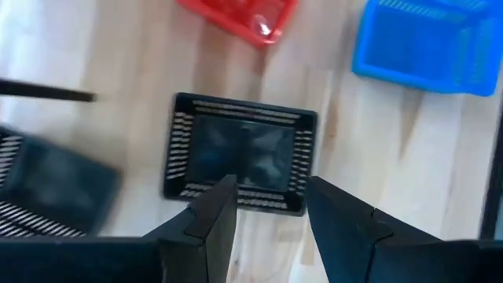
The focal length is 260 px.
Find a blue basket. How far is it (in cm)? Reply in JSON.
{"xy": [430, 40], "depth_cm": 33.3}
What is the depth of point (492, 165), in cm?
34.6
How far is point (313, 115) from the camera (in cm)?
27.3
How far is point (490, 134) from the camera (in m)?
0.345
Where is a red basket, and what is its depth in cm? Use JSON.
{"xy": [254, 19], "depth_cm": 32.6}
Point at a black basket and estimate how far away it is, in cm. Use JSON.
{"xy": [248, 140], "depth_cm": 32.5}
